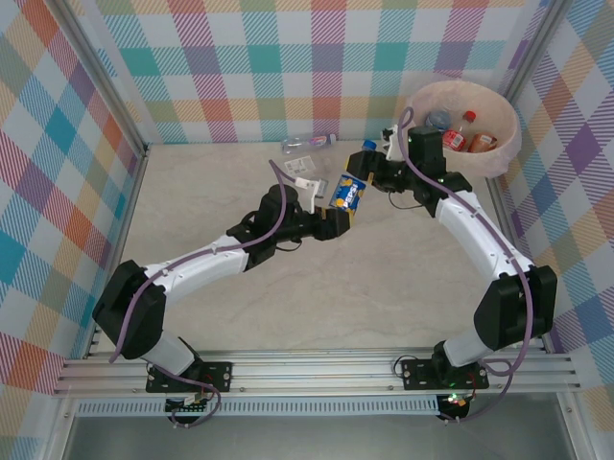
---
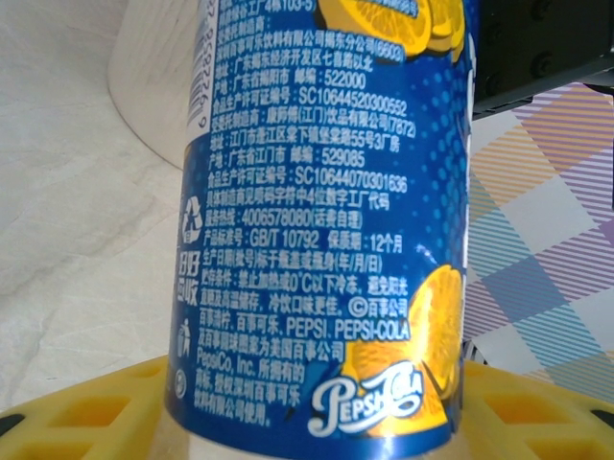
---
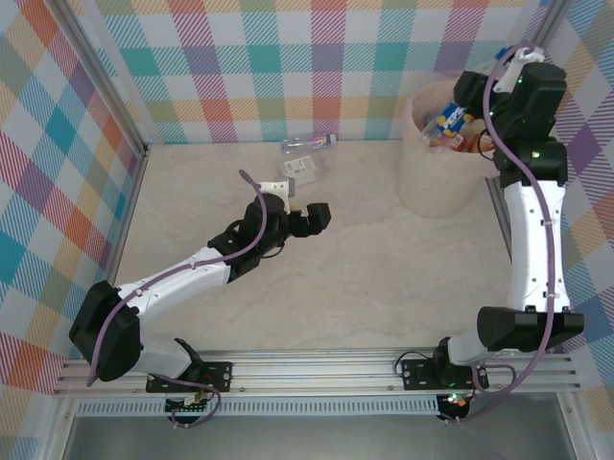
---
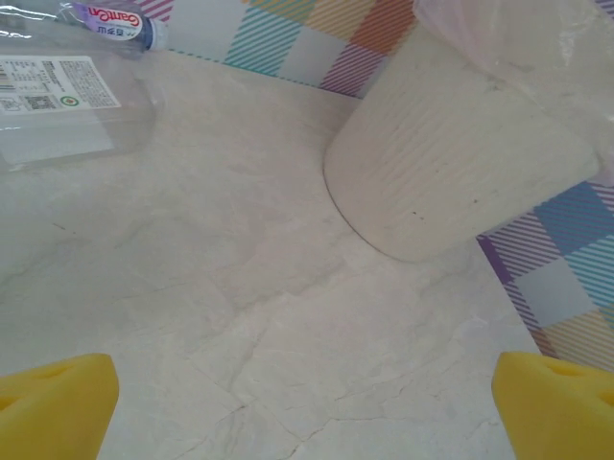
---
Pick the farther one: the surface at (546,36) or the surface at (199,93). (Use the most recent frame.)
The surface at (199,93)
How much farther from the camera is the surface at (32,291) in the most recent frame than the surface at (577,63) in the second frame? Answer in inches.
6.6 inches
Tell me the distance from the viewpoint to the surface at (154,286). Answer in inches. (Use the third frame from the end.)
12.5 inches
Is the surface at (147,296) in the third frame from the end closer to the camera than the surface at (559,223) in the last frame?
Yep
